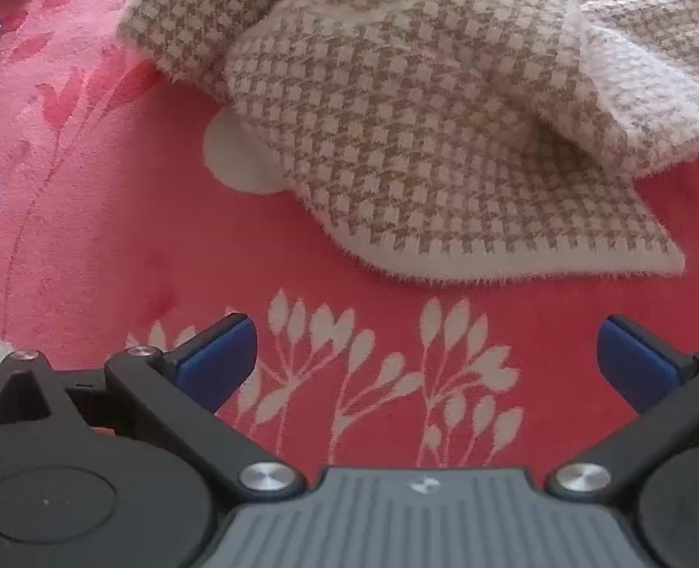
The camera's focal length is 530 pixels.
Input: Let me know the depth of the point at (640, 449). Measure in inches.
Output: About 2.6 in from the camera.
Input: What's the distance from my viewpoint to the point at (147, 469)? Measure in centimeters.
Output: 6.8 cm from the camera.
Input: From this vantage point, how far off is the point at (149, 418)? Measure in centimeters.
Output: 8.2 cm or so.
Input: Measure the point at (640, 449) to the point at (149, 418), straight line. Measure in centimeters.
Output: I'd say 7.6 cm.
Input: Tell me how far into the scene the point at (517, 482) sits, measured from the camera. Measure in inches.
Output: I'd say 2.5 in.
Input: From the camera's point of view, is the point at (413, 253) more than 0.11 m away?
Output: yes
